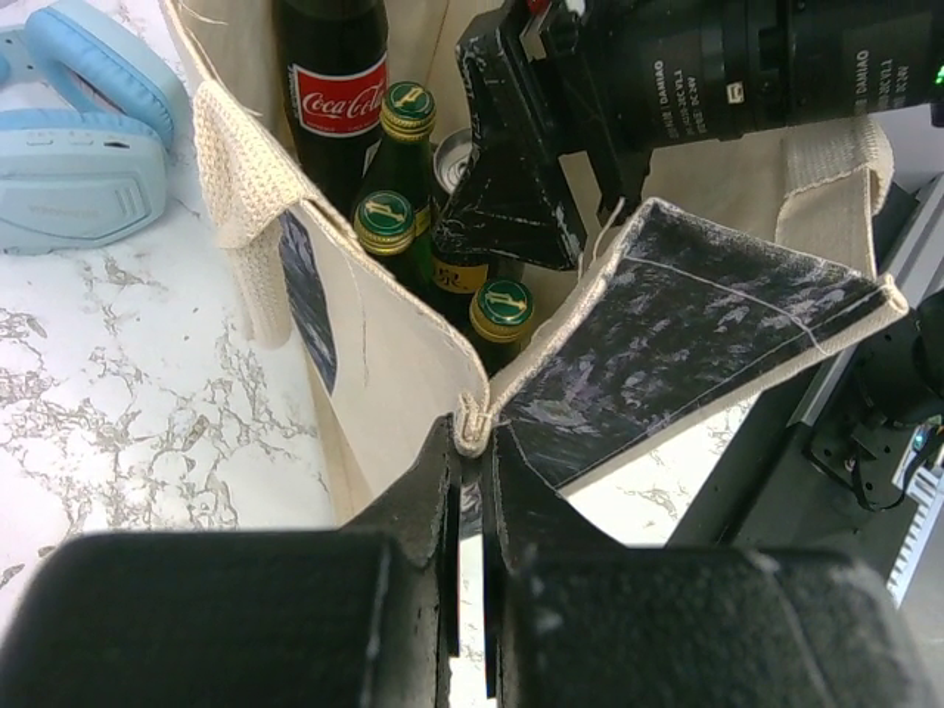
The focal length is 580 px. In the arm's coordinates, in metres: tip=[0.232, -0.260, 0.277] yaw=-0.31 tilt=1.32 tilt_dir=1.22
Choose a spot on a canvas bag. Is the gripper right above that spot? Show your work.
Canvas bag: pixel (739, 279)
Where the gripper would land: (474, 428)
Gap right in the picture ≈ 0.068 m
Gap up in the picture ≈ 0.037 m
Picture right, in the arm's axes = (cos(yaw), sin(yaw)) = (cos(-0.31), sin(-0.31)) = (0.952, -0.305)
Picture up, in the arm's axes = (-sin(yaw), cos(yaw)) = (0.305, 0.952)
Move = gap right · picture right + gap up · picture up = 0.068 · (0.952, -0.305) + 0.037 · (0.305, 0.952) = (0.076, 0.014) m
Target = tip + move = (0.232, -0.260) + (0.076, 0.014) = (0.308, -0.246) m
Length of the move = √(0.076² + 0.014²) = 0.077 m
Lined up (within 0.02 m)? 0.077 ≥ 0.02, so no
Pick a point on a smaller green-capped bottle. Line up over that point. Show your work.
Smaller green-capped bottle: pixel (503, 303)
Where the gripper would land: (474, 428)
Gap right in the picture ≈ 0.024 m
Gap up in the picture ≈ 0.083 m
Picture right, in the arm's axes = (cos(yaw), sin(yaw)) = (cos(-0.31), sin(-0.31)) = (0.952, -0.305)
Picture up, in the arm's axes = (-sin(yaw), cos(yaw)) = (0.305, 0.952)
Move = gap right · picture right + gap up · picture up = 0.024 · (0.952, -0.305) + 0.083 · (0.305, 0.952) = (0.048, 0.072) m
Target = tip + move = (0.232, -0.260) + (0.048, 0.072) = (0.280, -0.188) m
Length of the move = √(0.048² + 0.072²) = 0.087 m
Already lined up (within 0.02 m)? 0.087 ≥ 0.02, so no
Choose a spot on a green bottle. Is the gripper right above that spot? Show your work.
Green bottle: pixel (401, 165)
Where the gripper would land: (474, 428)
Gap right in the picture ≈ -0.025 m
Gap up in the picture ≈ 0.176 m
Picture right, in the arm's axes = (cos(yaw), sin(yaw)) = (cos(-0.31), sin(-0.31)) = (0.952, -0.305)
Picture up, in the arm's axes = (-sin(yaw), cos(yaw)) = (0.305, 0.952)
Move = gap right · picture right + gap up · picture up = -0.025 · (0.952, -0.305) + 0.176 · (0.305, 0.952) = (0.030, 0.175) m
Target = tip + move = (0.232, -0.260) + (0.030, 0.175) = (0.262, -0.085) m
Length of the move = √(0.030² + 0.175²) = 0.178 m
Lined up (within 0.02 m)? 0.178 ≥ 0.02, so no
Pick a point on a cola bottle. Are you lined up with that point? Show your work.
Cola bottle: pixel (332, 40)
Where the gripper would land: (474, 428)
Gap right in the picture ≈ -0.065 m
Gap up in the picture ≈ 0.225 m
Picture right, in the arm's axes = (cos(yaw), sin(yaw)) = (cos(-0.31), sin(-0.31)) = (0.952, -0.305)
Picture up, in the arm's axes = (-sin(yaw), cos(yaw)) = (0.305, 0.952)
Move = gap right · picture right + gap up · picture up = -0.065 · (0.952, -0.305) + 0.225 · (0.305, 0.952) = (0.007, 0.234) m
Target = tip + move = (0.232, -0.260) + (0.007, 0.234) = (0.239, -0.026) m
Length of the move = √(0.007² + 0.234²) = 0.234 m
Lined up (within 0.02 m)? 0.234 ≥ 0.02, so no
